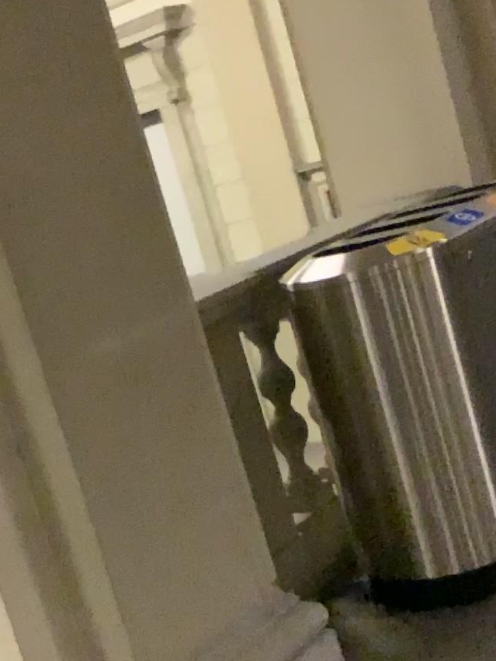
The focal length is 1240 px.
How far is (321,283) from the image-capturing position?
132 inches

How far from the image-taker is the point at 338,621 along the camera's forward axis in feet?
11.5

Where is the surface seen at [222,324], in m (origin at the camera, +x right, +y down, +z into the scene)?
(-0.08, -0.02, 3.77)

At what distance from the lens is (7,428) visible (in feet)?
8.85

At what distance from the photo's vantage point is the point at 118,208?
289cm

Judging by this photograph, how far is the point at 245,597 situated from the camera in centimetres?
307

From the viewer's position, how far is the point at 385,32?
15.3 ft

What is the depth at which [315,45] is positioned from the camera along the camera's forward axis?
485 centimetres

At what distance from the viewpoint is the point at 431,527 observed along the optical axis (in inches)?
134

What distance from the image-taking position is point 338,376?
135 inches

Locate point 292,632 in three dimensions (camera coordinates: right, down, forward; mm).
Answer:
(111, 756, 3095)

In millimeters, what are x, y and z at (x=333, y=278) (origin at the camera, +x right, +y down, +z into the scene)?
(225, -139, 3336)
